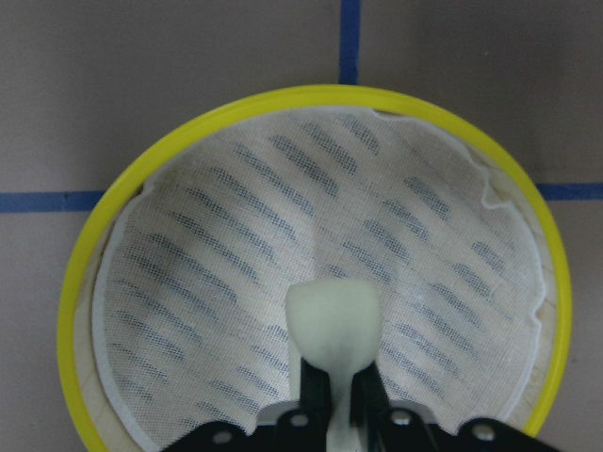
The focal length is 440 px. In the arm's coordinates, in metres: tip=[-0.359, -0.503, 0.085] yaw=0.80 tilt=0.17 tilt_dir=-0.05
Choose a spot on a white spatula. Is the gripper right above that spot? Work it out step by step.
White spatula: at (334, 316)
Spot straight below the gripper: (337, 383)
Gap right in the picture ≈ -0.003 m
Gap up in the picture ≈ 0.029 m
Picture right, in the arm's axes = (cos(yaw), sin(yaw)) = (cos(0.80), sin(0.80)) = (0.697, 0.717)
Picture up, in the arm's axes = (-sin(yaw), cos(yaw)) = (-0.717, 0.697)
Move = gap right * picture right + gap up * picture up = -0.003 * (0.697, 0.717) + 0.029 * (-0.717, 0.697) = (-0.023, 0.018) m
Target = tip + move = (-0.359, -0.503) + (-0.023, 0.018) = (-0.382, -0.485) m
Length of the move = sqrt((-0.023)^2 + 0.018^2) = 0.029 m
Lined up (within 0.02 m)? 0.029 >= 0.02, so no
